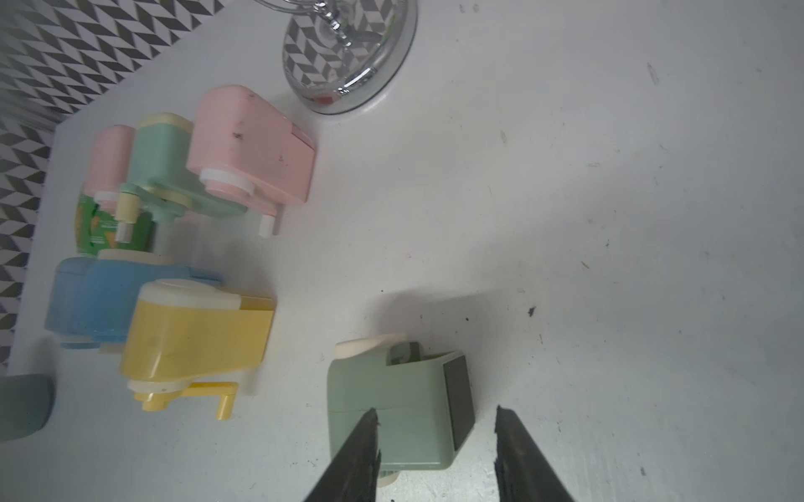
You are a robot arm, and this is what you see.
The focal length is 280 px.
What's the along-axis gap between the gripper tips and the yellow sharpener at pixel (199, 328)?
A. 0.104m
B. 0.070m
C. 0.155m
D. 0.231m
A

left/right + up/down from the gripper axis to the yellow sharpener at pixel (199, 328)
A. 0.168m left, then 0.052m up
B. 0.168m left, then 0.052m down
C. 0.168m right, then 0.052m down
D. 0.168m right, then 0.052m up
B

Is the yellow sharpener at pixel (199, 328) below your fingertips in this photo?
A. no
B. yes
A

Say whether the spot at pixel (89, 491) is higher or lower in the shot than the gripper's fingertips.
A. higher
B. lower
B

